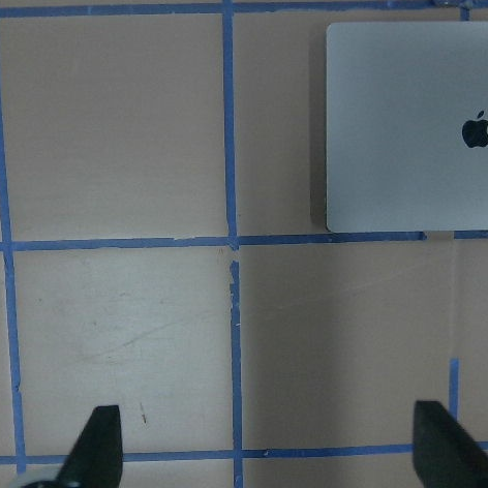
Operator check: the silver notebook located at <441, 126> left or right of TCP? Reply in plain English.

From what I can see, right.

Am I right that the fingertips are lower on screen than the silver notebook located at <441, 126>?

Yes.

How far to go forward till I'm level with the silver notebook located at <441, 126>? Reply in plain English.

34.8 centimeters from the fingertips.

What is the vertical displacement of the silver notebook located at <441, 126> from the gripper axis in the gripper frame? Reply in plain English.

Looks like 14.0 centimeters up.

